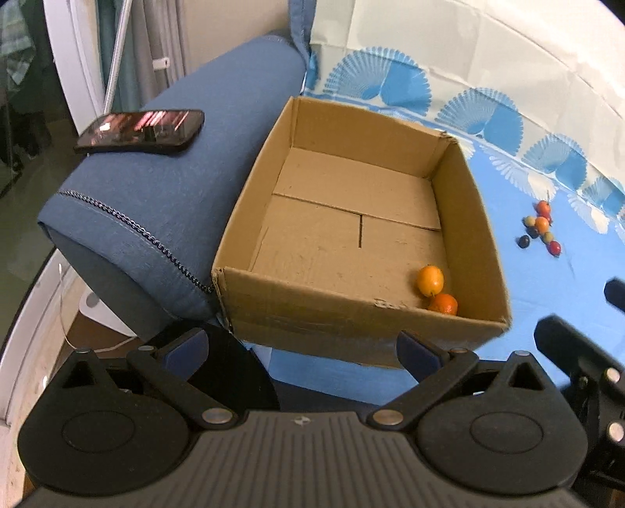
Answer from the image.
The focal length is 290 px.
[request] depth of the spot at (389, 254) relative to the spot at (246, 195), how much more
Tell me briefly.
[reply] It's 10.2 cm farther away.
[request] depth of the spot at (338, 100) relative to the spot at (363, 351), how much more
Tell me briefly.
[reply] It's 35.3 cm farther away.
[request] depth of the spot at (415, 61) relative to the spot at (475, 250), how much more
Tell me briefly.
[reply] It's 22.3 cm farther away.
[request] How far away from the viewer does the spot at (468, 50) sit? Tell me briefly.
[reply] It's about 47.2 cm away.
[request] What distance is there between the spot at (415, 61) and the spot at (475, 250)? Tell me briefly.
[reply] About 51.4 cm, straight-line.
